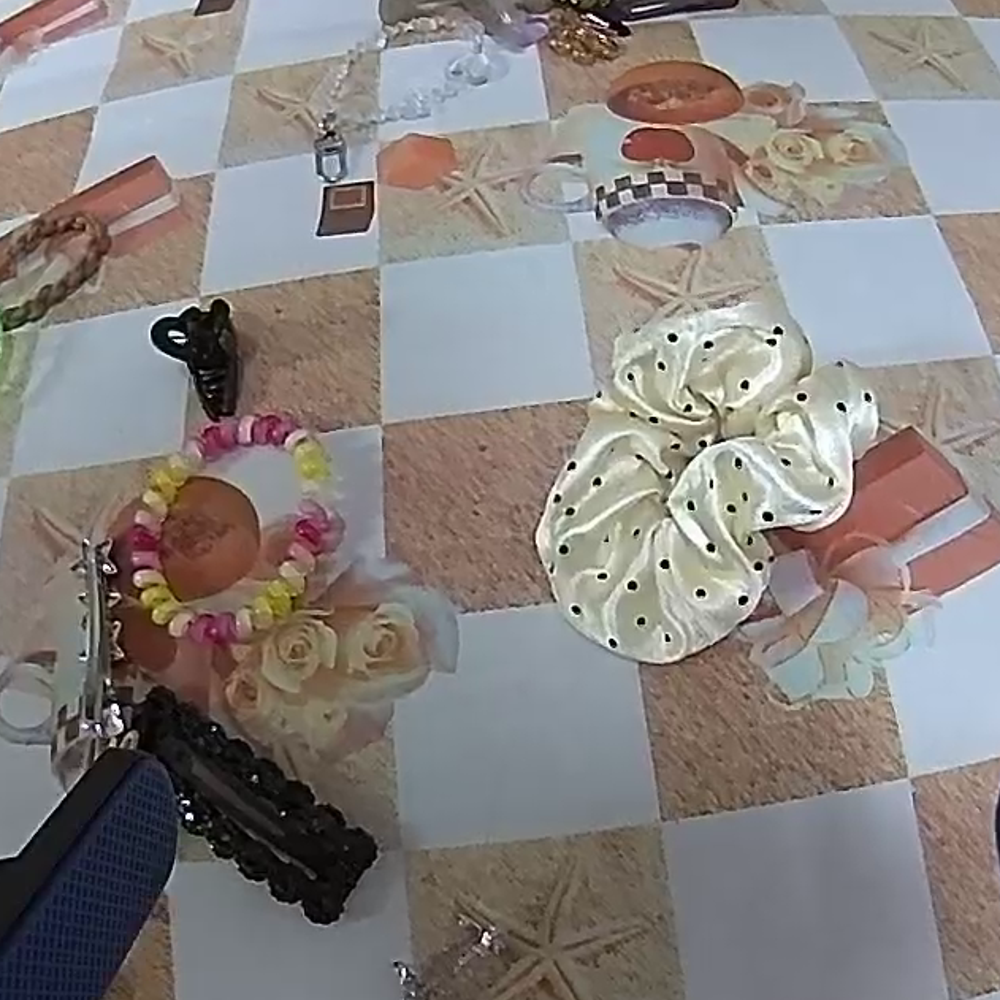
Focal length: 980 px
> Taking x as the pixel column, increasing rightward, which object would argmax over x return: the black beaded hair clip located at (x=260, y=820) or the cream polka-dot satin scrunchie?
the cream polka-dot satin scrunchie
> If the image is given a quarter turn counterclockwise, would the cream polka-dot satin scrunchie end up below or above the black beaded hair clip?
above
